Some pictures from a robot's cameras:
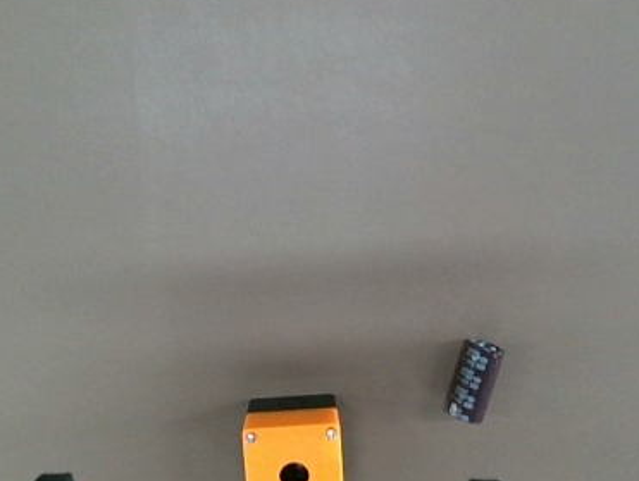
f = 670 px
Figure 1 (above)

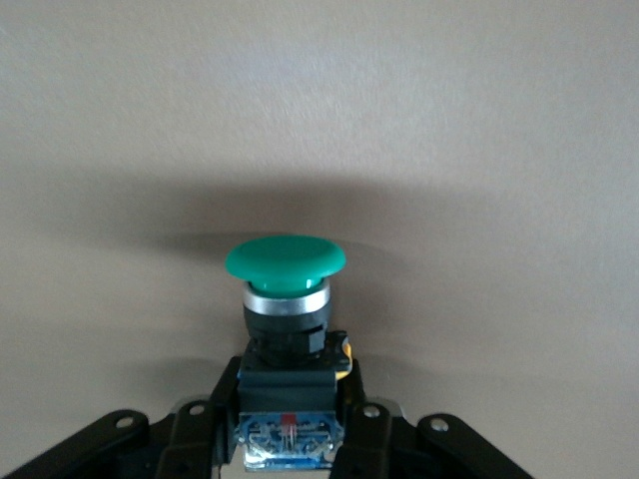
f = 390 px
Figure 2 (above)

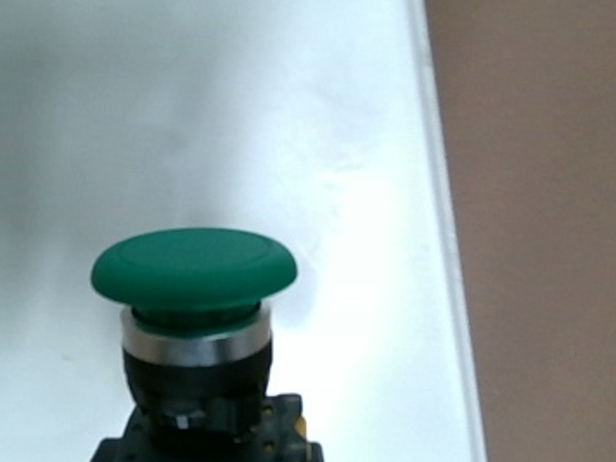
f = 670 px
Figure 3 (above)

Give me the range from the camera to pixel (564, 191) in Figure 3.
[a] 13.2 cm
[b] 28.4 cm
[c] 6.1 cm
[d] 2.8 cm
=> [b] 28.4 cm
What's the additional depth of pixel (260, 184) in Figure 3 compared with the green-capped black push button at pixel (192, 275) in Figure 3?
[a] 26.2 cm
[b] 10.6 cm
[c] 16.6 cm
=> [b] 10.6 cm
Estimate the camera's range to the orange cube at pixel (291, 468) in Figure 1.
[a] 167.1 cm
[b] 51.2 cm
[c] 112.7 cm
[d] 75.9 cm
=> [b] 51.2 cm
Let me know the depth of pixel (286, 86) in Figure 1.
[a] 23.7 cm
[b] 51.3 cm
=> [b] 51.3 cm
